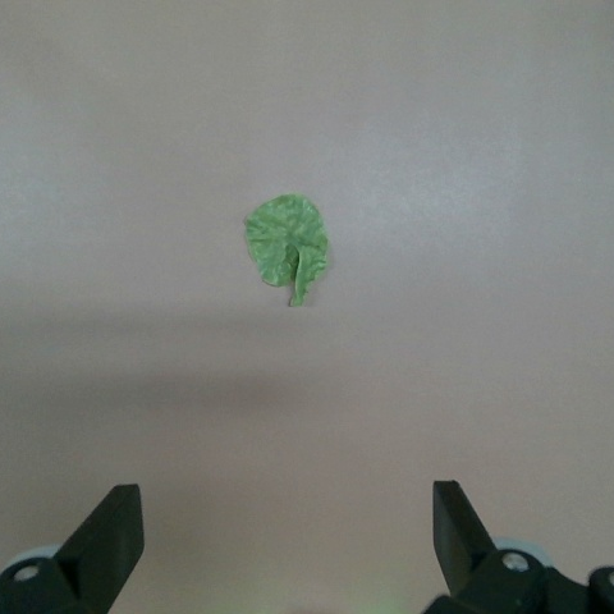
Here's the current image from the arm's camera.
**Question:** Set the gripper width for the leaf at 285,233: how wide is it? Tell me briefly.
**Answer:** A grasp on the leaf at 285,233 requires a jaw opening of about 9.5 cm.

